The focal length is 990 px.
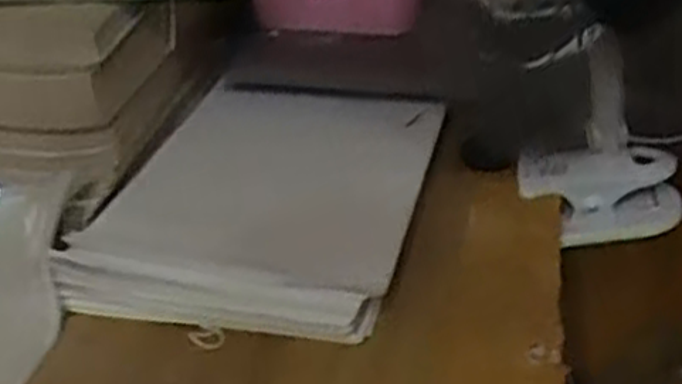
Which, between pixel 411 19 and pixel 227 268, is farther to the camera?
pixel 411 19

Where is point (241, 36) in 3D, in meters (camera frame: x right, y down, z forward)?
(-0.096, -0.150, 0.958)

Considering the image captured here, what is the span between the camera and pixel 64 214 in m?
0.736

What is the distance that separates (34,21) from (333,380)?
0.346 m

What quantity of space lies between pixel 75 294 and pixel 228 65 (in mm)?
305

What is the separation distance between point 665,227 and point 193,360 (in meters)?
0.419

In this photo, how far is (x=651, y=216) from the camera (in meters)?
0.818

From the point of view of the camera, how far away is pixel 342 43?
0.940 meters

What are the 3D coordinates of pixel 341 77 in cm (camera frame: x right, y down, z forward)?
(0.0, -10.7, 92.5)

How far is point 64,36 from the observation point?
28.67 inches

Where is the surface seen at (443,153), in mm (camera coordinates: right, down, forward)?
(85, -32, 825)

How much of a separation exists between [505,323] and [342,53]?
1.204ft

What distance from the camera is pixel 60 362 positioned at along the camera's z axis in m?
0.635

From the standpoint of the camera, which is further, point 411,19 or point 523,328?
point 411,19

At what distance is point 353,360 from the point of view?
630 mm

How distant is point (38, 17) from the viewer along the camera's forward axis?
28.85 inches

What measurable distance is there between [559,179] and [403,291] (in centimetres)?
20.6

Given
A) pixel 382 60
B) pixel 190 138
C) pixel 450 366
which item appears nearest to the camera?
pixel 450 366

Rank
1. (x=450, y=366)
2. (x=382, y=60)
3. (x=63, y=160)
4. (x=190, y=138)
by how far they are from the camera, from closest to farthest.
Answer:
(x=450, y=366)
(x=63, y=160)
(x=190, y=138)
(x=382, y=60)

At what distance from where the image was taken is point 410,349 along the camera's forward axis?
2.103ft

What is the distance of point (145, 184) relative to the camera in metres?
0.775

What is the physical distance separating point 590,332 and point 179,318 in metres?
0.556

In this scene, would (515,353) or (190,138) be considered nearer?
(515,353)
